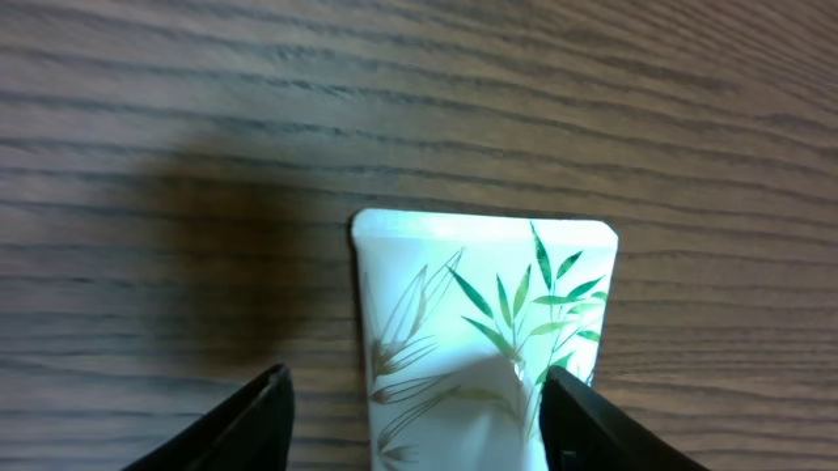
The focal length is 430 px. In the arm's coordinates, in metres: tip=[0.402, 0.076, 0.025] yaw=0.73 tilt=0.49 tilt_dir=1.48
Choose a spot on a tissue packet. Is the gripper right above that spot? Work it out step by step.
Tissue packet: pixel (485, 314)
Where the gripper would land: (377, 344)
Gap right in the picture ≈ 0.033 m
Gap up in the picture ≈ 0.007 m
Picture right, in the arm's axes = (cos(yaw), sin(yaw)) = (cos(0.73), sin(0.73)) = (0.745, 0.667)
Picture up, in the arm's axes = (-sin(yaw), cos(yaw)) = (-0.667, 0.745)
Move = gap right × picture right + gap up × picture up = 0.033 × (0.745, 0.667) + 0.007 × (-0.667, 0.745) = (0.020, 0.027) m
Target = tip + move = (0.402, 0.076) + (0.020, 0.027) = (0.422, 0.103) m
Length of the move = √(0.020² + 0.027²) = 0.034 m
Lined up (within 0.02 m)? 0.034 ≥ 0.02, so no
